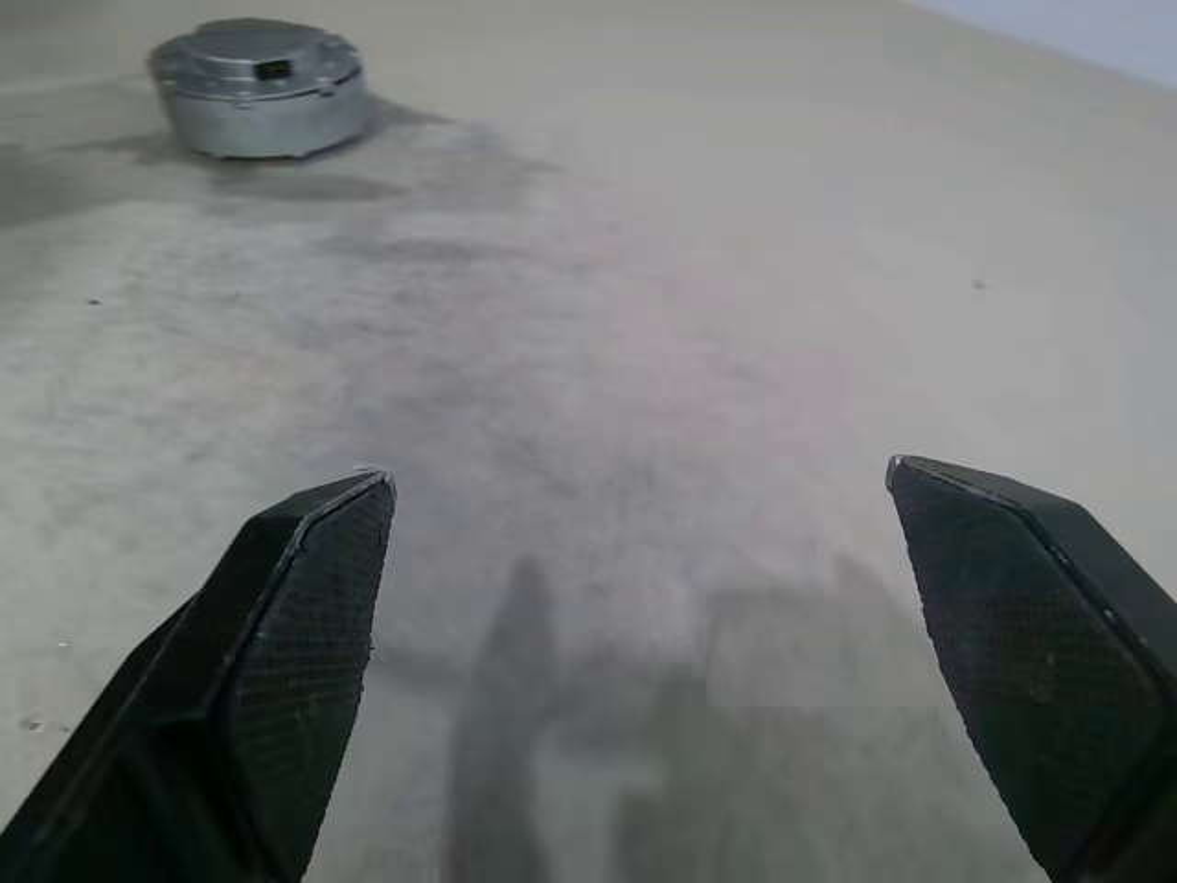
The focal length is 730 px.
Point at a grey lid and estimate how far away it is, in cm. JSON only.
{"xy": [210, 63], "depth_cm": 28.2}
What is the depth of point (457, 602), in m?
0.158
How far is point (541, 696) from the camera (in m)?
0.143
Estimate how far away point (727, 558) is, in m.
0.171
